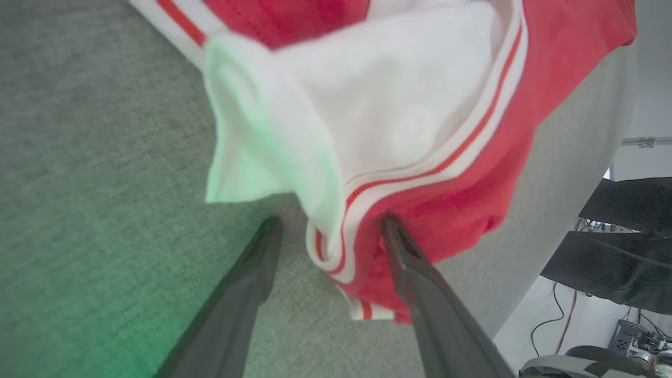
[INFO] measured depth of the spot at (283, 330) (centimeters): 9.5
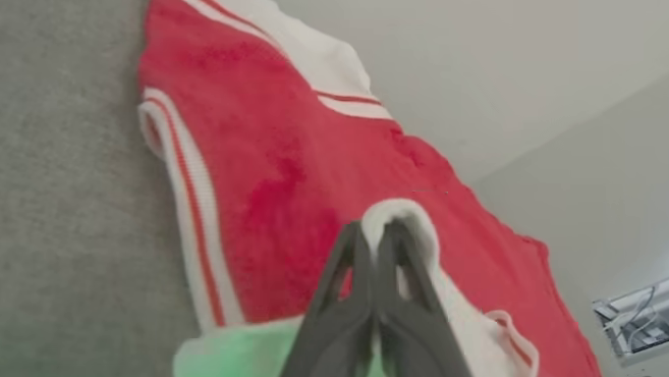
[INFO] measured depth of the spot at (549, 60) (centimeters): 57.6
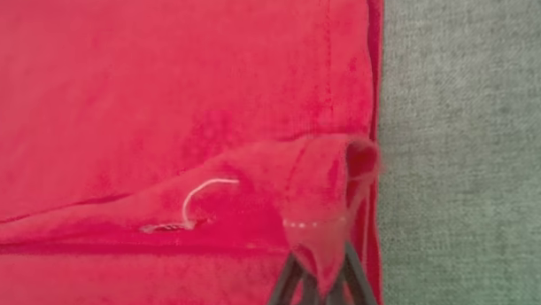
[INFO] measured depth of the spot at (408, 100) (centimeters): 12.1
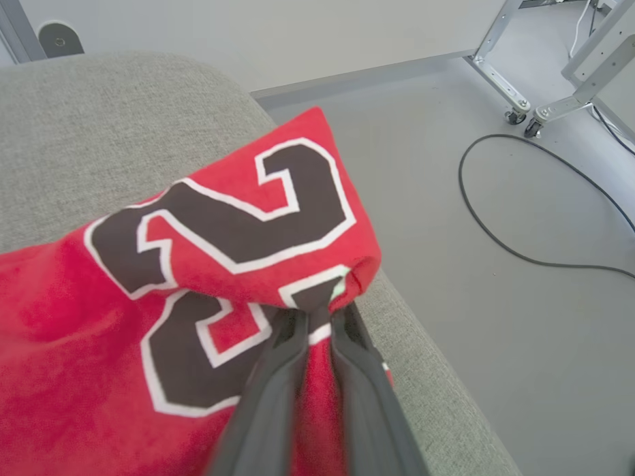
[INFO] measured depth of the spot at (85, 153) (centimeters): 19.8
